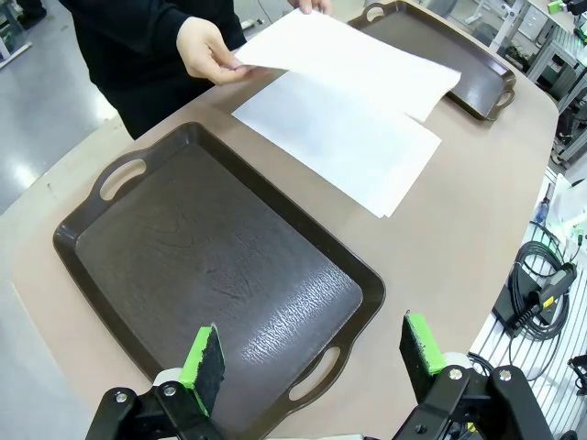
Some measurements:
Depth reading at point (561, 243)? Measure in m.
Answer: 0.681
What's the camera's distance to point (124, 265)? Measure in m.
Answer: 0.403
Looking at this photo, what's the depth of point (485, 193)? Measure in m.
Answer: 0.530
Find the depth of point (107, 356). Measure in m.
Answer: 0.356
What's the z-distance of point (330, 298) from the camera? Measure in m.
Answer: 0.421
Estimate the distance that separates point (124, 265) and point (322, 414). Measure in m.
Answer: 0.323
If I'm looking through this camera, how far away is point (347, 141)? Measure in m.
Answer: 0.528
How far would I have to move to get from point (561, 243) to point (107, 356) in a straight line? Measure in m.
Answer: 1.009
